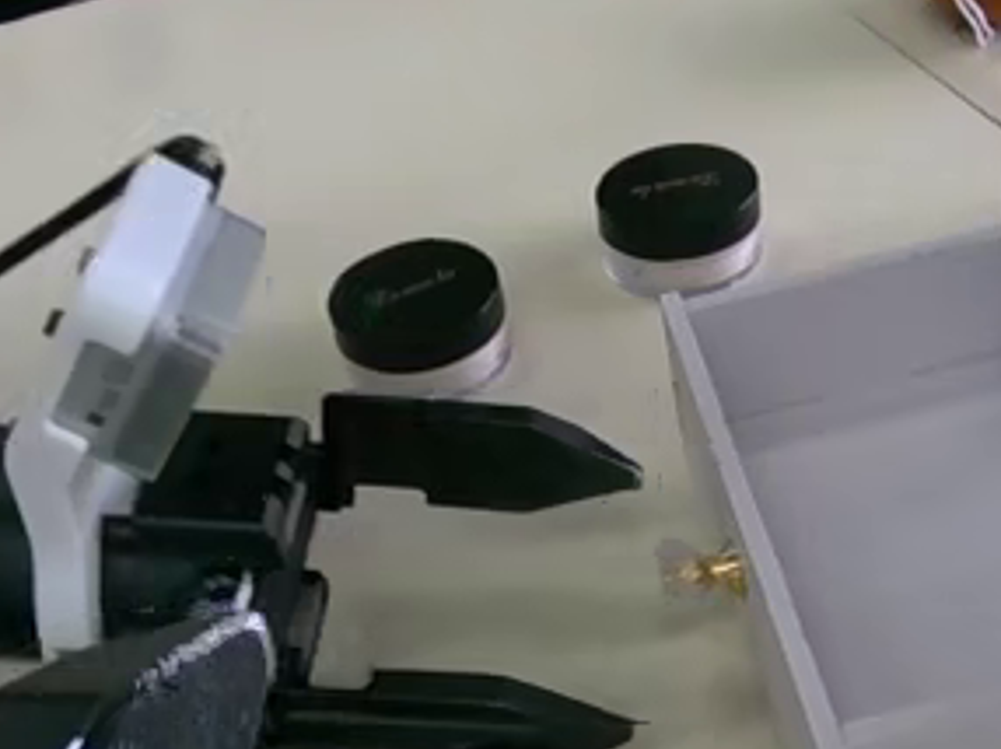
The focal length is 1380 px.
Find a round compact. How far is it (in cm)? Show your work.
Position in the image: (677, 208)
Endpoints: (598, 226), (762, 211)
Span in the image = √((762 − 598)² + (226 − 211)²) = 165 px
Real span ≈ 5.2 cm
Distance = focal length × real span / span in the image = 1380 × 5.2 / 165 = 43.5 cm
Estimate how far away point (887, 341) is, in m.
0.353
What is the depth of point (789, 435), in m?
0.369
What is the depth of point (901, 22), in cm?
55.9
